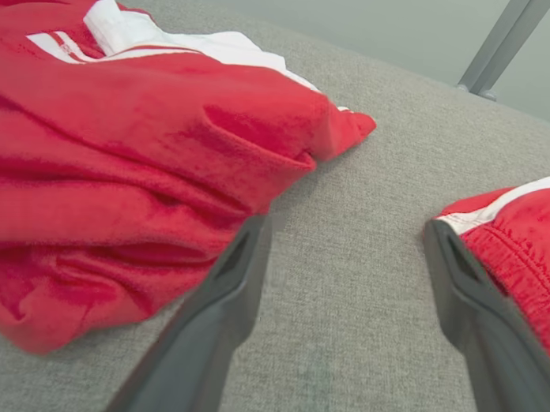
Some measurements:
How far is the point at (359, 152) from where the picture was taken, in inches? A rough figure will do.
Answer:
approximately 9 in
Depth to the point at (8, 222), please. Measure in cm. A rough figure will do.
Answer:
approximately 12 cm
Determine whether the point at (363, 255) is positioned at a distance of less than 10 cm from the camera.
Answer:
no
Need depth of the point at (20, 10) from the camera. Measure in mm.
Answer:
approximately 197 mm
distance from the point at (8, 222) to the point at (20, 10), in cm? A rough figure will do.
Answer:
approximately 13 cm
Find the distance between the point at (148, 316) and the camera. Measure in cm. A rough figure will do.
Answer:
approximately 14 cm
